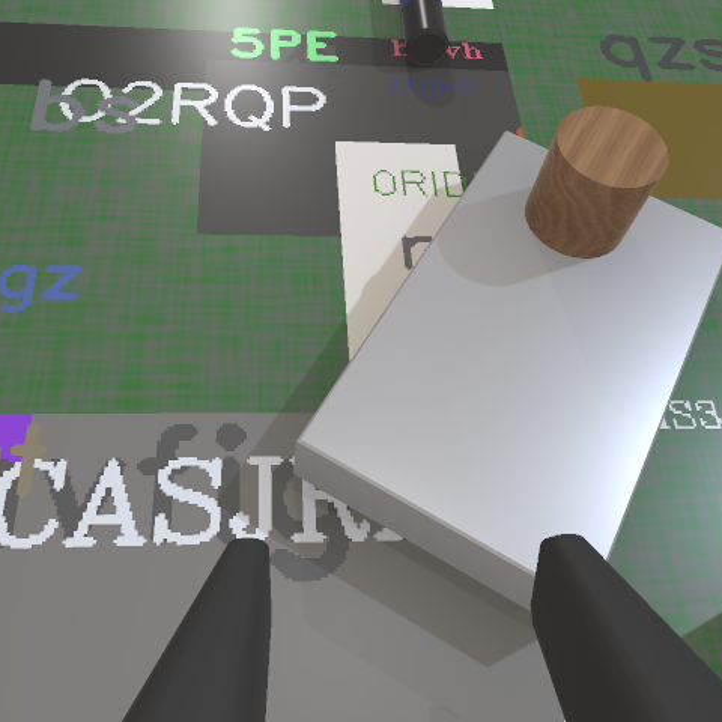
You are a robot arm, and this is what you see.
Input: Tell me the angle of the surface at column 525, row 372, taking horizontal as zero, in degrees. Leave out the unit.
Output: 0
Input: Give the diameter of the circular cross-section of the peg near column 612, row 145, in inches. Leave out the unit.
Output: 0.8
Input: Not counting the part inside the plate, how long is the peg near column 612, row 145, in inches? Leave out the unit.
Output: 0.8
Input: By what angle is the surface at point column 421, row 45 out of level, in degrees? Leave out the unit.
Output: 89
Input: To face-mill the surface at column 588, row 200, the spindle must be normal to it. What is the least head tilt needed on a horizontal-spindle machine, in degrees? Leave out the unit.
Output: 0
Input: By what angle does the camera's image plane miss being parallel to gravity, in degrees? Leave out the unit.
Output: 59
